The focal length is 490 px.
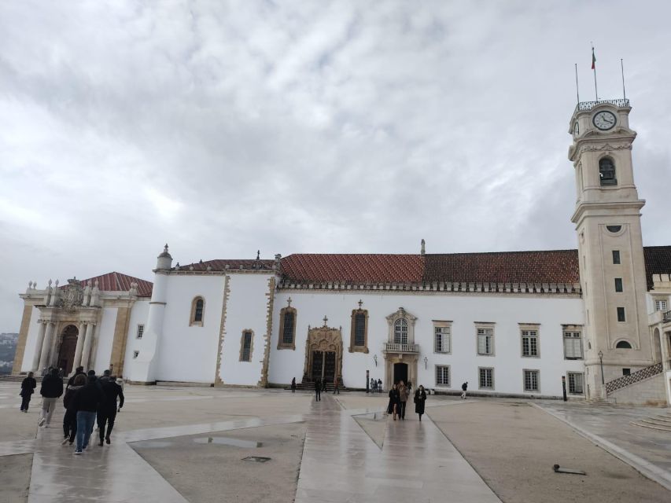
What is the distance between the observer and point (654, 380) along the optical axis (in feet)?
93.8

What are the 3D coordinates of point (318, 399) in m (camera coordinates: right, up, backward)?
(-0.90, -8.09, -26.52)

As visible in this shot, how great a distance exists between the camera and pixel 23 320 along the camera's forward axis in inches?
1700

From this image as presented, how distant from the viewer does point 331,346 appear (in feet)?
124

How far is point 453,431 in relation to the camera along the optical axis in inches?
584

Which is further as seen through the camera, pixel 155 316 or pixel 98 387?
pixel 155 316

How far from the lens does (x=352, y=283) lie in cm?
3878

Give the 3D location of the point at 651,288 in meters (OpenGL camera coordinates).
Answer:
(21.17, -2.45, -32.53)

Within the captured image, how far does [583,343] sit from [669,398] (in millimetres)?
7046

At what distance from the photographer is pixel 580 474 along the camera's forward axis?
923 centimetres

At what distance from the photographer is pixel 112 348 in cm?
4125

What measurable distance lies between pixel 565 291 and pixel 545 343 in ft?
13.6

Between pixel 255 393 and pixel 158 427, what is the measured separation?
18.7 meters

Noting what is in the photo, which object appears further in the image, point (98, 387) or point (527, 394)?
point (527, 394)

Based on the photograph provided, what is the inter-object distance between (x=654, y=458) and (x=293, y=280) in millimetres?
31140

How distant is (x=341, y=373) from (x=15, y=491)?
31263 mm

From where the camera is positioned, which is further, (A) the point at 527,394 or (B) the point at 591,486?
(A) the point at 527,394

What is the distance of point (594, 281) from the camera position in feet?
107

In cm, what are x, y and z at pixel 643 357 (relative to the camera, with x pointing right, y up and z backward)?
(1945, -674, -3073)

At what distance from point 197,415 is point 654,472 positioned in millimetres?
13297

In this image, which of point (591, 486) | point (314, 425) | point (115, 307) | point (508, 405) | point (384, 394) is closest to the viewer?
point (591, 486)

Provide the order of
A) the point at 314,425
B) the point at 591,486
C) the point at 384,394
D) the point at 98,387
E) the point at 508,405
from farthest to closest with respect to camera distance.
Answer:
1. the point at 384,394
2. the point at 508,405
3. the point at 314,425
4. the point at 98,387
5. the point at 591,486

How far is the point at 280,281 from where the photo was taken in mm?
40156
